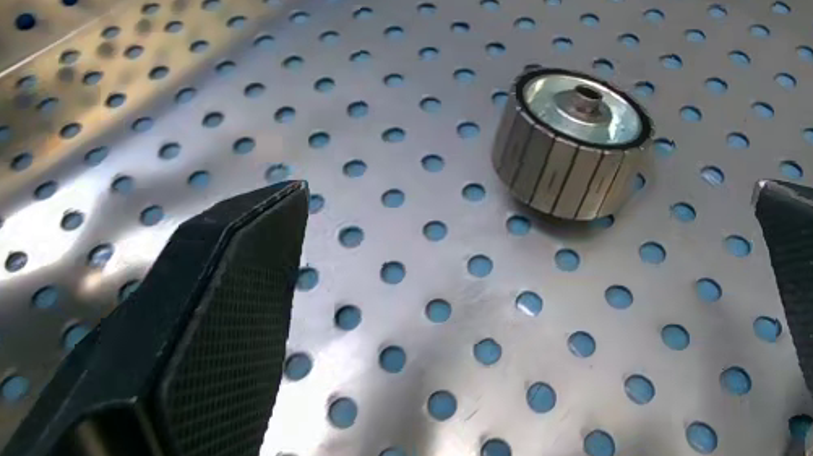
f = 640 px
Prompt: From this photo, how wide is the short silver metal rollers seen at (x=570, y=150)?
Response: The short silver metal rollers seen at (x=570, y=150): about 3.6 centimetres.

